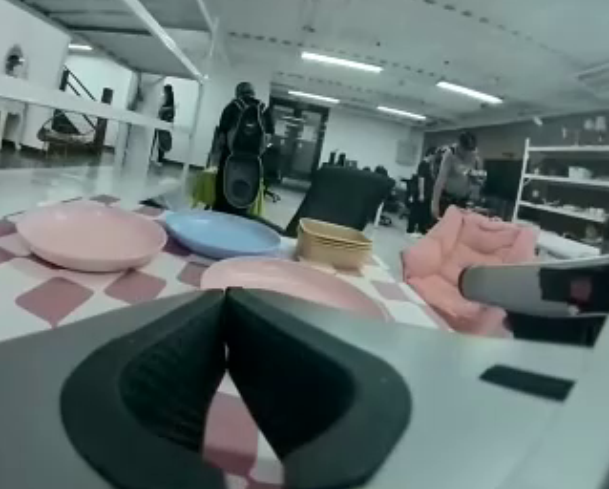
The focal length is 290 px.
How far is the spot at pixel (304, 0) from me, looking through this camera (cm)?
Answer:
262.3 centimeters.
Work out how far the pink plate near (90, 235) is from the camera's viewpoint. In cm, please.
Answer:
41.5 centimeters.
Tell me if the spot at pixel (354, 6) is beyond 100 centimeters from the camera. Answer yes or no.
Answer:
Yes.
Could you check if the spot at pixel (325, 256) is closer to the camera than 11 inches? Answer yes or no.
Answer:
No.
